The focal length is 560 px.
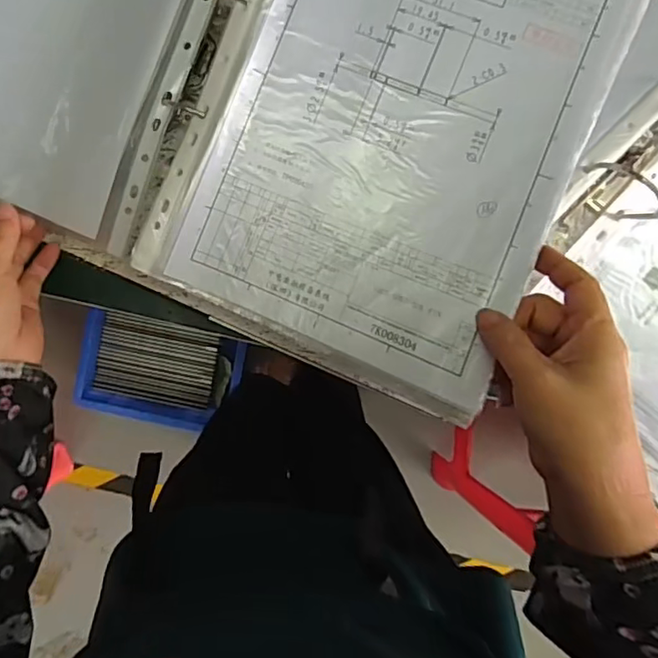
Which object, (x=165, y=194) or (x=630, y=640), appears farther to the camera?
(x=165, y=194)

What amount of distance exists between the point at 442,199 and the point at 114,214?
0.22 meters

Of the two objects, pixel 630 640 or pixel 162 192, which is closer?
pixel 630 640

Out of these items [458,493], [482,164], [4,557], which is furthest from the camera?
[458,493]

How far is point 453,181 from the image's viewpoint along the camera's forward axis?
0.36 metres

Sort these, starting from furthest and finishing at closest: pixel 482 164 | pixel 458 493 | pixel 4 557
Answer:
pixel 458 493, pixel 482 164, pixel 4 557

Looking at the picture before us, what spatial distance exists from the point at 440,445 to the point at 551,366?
915 mm

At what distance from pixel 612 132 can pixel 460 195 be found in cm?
12.5

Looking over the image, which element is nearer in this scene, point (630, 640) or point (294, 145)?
point (630, 640)

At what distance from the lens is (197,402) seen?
110.5 centimetres

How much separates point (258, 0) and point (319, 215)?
0.15 meters

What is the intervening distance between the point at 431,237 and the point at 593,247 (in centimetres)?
14.4

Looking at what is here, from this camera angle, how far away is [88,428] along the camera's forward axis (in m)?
1.17

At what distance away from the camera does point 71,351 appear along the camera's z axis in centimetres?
108.9

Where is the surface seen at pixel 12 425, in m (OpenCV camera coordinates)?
(-0.174, 0.052, 0.298)

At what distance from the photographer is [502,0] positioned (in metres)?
0.34

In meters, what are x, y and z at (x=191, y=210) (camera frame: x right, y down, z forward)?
(-0.093, -0.080, 0.355)

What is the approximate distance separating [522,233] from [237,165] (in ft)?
0.60

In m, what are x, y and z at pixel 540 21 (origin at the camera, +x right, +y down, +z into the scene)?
(0.134, -0.198, 0.349)

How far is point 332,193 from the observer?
0.36 metres

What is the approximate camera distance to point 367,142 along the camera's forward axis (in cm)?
35.7

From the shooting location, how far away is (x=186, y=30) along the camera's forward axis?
1.108 feet

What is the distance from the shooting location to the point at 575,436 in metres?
0.31
